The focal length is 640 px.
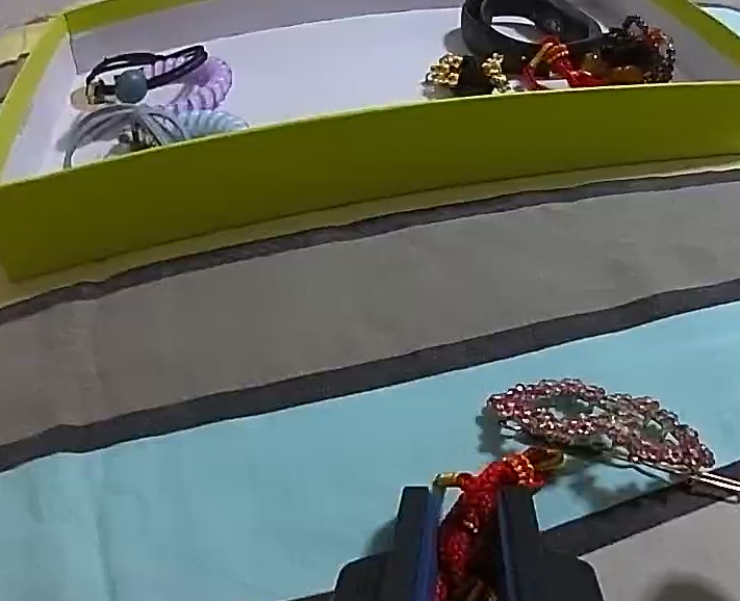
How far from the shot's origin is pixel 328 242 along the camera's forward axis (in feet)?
0.598

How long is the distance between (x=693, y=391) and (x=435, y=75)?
154 mm

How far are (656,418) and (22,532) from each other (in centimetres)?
14.9

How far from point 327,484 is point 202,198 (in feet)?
0.294

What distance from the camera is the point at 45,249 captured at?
0.173 meters

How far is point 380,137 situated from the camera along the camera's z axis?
17.5 centimetres

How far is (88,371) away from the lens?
0.155 meters

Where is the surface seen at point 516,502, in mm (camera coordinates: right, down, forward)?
(26, 37, 110)

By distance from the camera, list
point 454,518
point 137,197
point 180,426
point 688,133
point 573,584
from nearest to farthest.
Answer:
point 573,584
point 454,518
point 180,426
point 137,197
point 688,133

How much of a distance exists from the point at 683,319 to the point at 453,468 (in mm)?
78

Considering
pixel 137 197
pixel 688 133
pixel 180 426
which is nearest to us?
pixel 180 426

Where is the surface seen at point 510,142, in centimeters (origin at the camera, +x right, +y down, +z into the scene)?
(4.1, -4.8, 18.6)

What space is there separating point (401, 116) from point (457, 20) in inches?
5.78

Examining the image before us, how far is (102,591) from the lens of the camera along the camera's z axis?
116 millimetres

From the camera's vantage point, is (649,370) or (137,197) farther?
(137,197)

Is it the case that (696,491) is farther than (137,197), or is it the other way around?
(137,197)

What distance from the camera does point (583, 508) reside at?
0.407 ft

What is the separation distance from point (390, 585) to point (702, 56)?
257mm

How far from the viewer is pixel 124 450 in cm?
13.9

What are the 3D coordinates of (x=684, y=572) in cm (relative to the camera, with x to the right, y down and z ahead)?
(6.4, 5.6, 11.2)

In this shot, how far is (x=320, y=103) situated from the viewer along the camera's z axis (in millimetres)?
234

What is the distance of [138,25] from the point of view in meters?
0.272

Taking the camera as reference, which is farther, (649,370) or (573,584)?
(649,370)
